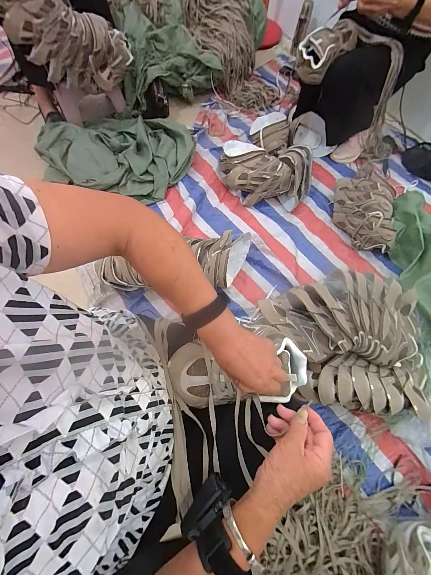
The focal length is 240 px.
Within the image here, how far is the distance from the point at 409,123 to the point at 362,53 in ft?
2.389

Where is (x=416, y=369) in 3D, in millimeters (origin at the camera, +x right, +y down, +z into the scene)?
(578, 237, 686)

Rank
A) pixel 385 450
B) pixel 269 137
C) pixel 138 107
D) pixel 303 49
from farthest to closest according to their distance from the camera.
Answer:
pixel 138 107
pixel 269 137
pixel 303 49
pixel 385 450

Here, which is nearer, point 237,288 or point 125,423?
point 125,423

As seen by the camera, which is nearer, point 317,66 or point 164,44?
point 317,66

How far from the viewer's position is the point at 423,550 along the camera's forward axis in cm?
52.9

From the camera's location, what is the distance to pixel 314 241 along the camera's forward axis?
99.0 cm

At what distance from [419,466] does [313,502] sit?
0.350 m

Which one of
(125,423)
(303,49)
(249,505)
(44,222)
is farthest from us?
(303,49)

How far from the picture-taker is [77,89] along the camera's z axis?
103.6cm

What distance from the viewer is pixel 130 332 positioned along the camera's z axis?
1.312 feet

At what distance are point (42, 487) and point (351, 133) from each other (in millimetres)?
1517

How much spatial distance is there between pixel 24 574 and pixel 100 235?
26.1cm

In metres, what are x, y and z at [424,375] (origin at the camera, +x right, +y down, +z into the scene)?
(0.612, 0.258, 0.700)

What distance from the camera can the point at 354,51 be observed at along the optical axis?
91.4cm

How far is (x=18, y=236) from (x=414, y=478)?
1.066 metres

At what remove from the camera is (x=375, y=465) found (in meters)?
0.695

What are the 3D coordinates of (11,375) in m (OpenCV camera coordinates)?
(-0.144, 0.062, 0.169)

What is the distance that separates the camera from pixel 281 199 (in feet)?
3.545

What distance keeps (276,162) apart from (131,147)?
0.644 metres

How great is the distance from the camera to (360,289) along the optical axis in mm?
648

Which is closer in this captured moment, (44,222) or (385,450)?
(44,222)

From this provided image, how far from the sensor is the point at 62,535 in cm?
17.8
